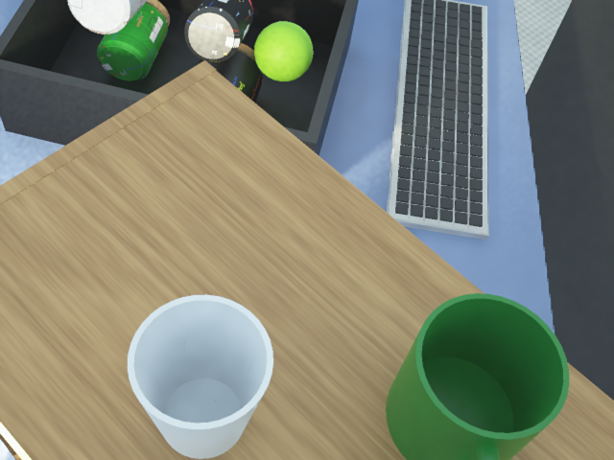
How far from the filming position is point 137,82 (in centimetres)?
105.4

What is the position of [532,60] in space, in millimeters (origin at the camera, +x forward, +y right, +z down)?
(2313, 682, -511)

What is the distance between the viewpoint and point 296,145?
21.51 inches

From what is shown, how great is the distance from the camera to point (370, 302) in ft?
1.585

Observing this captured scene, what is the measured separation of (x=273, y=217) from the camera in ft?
1.676

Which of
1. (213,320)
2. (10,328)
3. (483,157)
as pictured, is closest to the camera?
(213,320)

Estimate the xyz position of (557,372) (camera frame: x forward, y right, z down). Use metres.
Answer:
(0.389, 0.127, 0.072)

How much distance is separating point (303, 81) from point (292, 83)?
17mm

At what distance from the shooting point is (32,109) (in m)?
0.941

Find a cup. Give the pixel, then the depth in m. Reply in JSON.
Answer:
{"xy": [200, 372], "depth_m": 0.435}

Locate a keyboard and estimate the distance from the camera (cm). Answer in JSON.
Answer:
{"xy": [441, 120], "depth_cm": 105.8}

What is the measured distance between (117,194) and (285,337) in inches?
5.92

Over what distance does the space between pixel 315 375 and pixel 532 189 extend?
661 millimetres

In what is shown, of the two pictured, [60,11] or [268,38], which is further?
[60,11]

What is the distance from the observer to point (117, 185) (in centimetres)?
51.2

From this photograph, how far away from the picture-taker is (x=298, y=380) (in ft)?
1.475

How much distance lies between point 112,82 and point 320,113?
325mm

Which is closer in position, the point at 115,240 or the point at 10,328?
the point at 10,328

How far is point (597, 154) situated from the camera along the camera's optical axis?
46.37 inches
